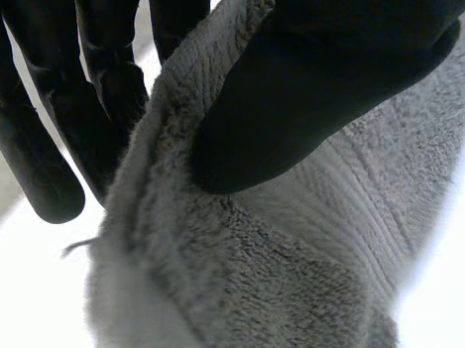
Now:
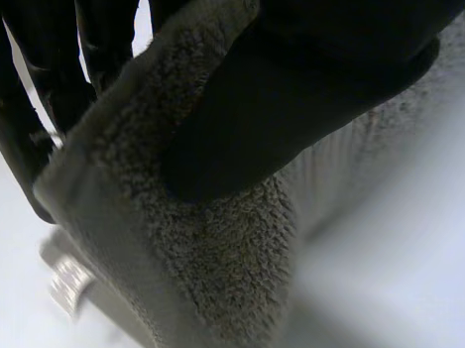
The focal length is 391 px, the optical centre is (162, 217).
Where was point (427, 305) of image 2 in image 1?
out of view
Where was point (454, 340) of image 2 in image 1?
out of view
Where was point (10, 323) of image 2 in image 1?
out of view
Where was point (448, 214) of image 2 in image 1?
out of view
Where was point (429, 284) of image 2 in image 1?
out of view
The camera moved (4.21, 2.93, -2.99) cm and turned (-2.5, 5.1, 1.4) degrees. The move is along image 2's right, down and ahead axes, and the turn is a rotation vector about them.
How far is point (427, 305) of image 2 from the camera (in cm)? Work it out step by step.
In image 1: out of view, so can't triangulate
Depth: about 16.6 cm
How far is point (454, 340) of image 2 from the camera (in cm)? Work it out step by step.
In image 1: out of view, so can't triangulate
Depth: about 15.5 cm
